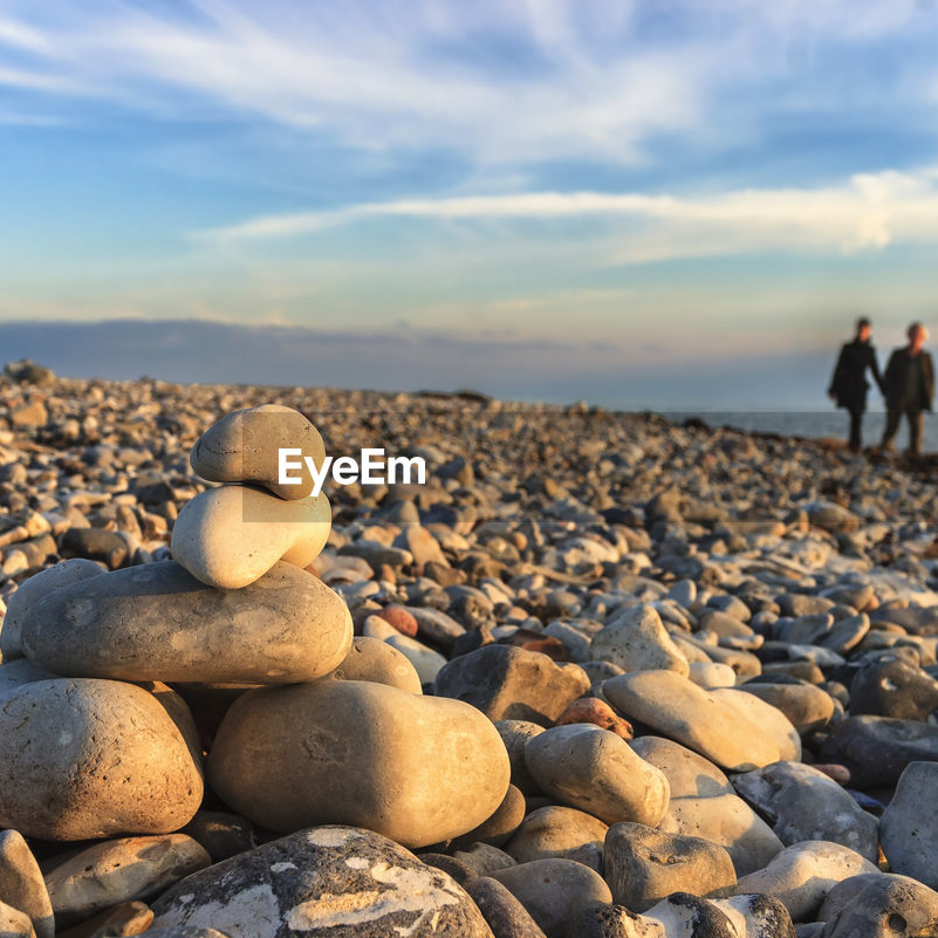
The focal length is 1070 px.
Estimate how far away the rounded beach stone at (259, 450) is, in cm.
276.4
